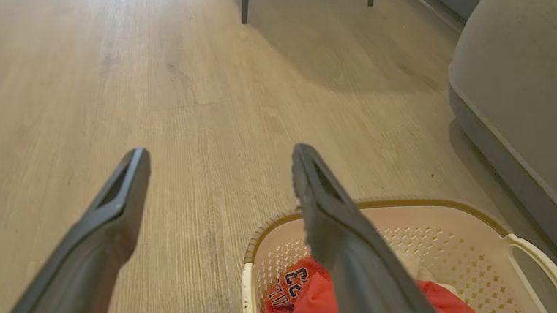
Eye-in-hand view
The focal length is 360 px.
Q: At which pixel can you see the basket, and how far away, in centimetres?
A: (x=460, y=238), 47.6 centimetres
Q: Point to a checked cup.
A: Can't see any checked cup
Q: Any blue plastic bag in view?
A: No
